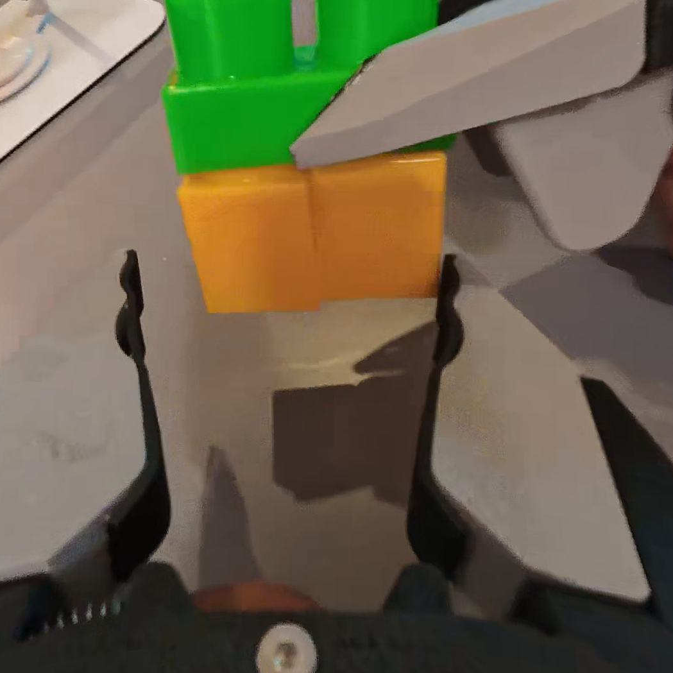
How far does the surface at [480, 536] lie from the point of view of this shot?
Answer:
0.069 m from the camera.
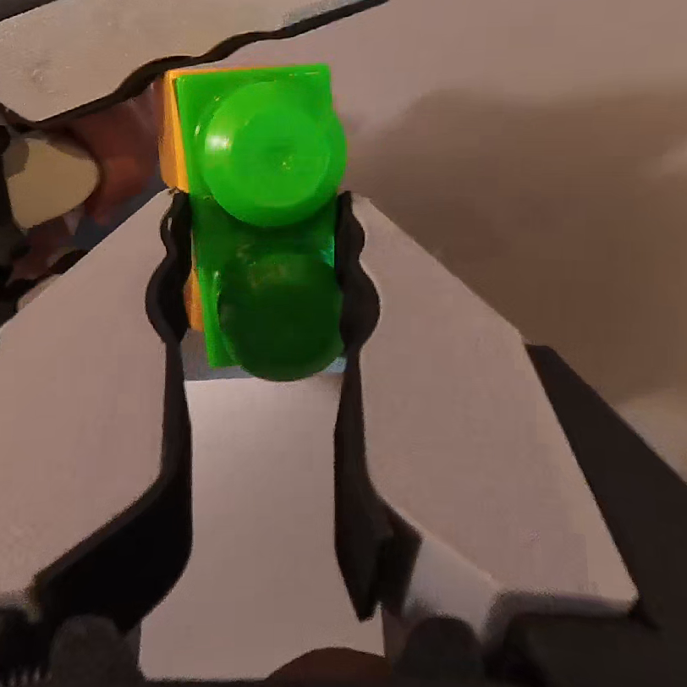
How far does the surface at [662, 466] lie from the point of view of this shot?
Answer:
0.083 m from the camera.
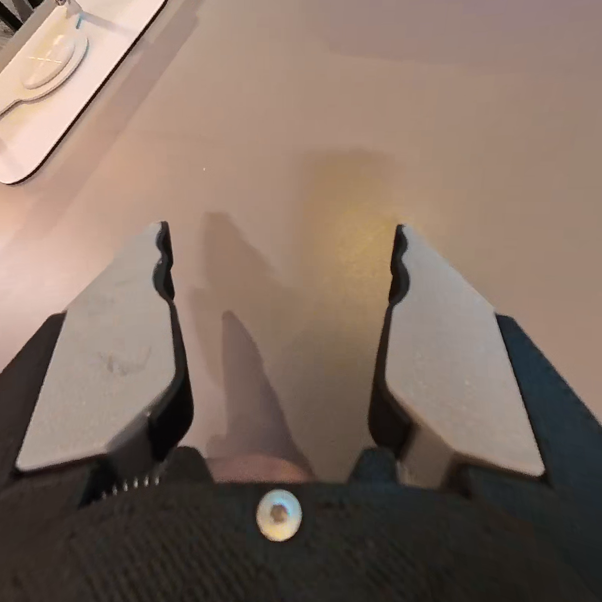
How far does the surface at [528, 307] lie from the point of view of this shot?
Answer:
0.144 m from the camera.
